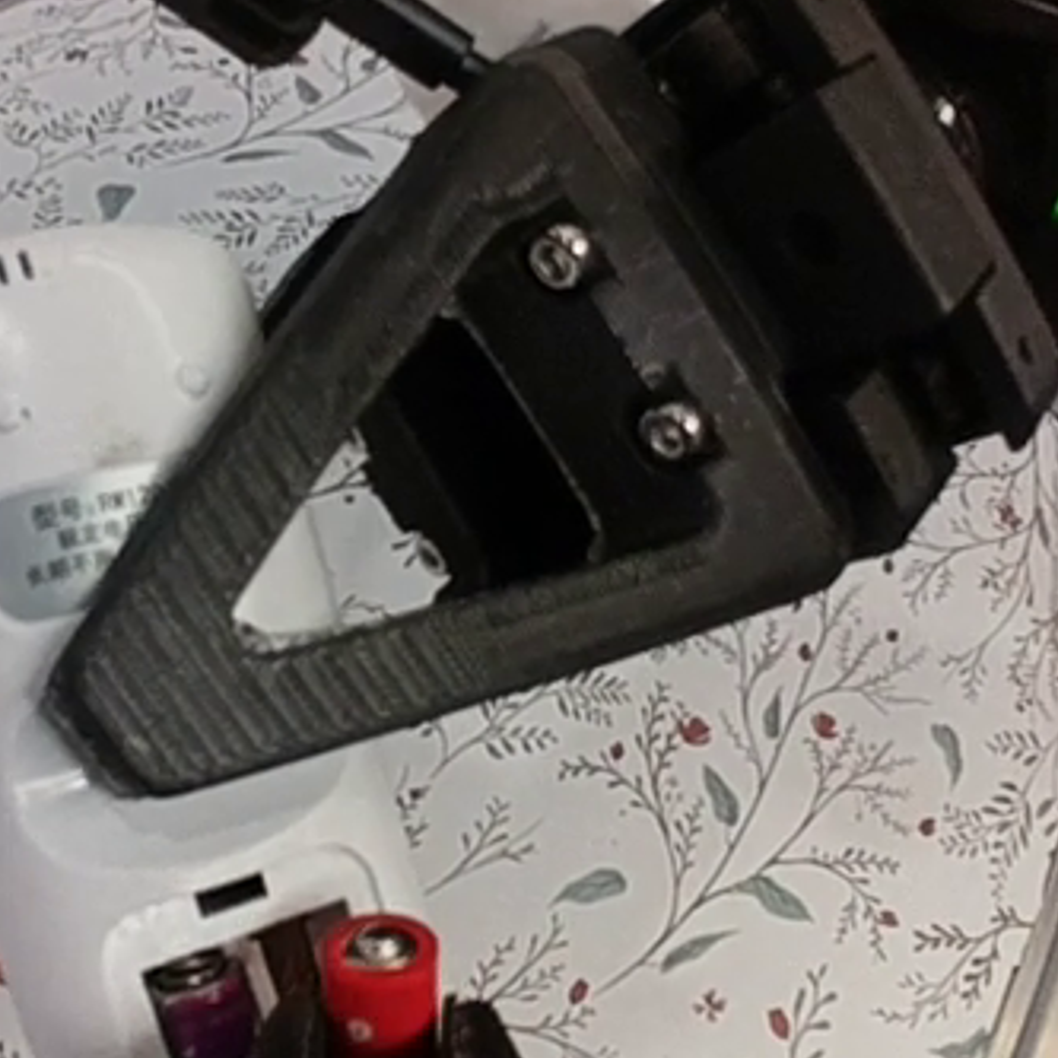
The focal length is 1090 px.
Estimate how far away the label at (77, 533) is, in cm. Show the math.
True size ≈ 1.0 cm
Edges: (64, 483), (94, 593)
Size in pixels = √((94 − 64)² + (593 − 483)²) = 114 px
Distance = focal length × true size ÷ size in pixels = 1090 × 1.0 ÷ 114 = 9.6 cm
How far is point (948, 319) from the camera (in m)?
0.102
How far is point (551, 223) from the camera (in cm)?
10.5
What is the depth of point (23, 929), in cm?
9.2
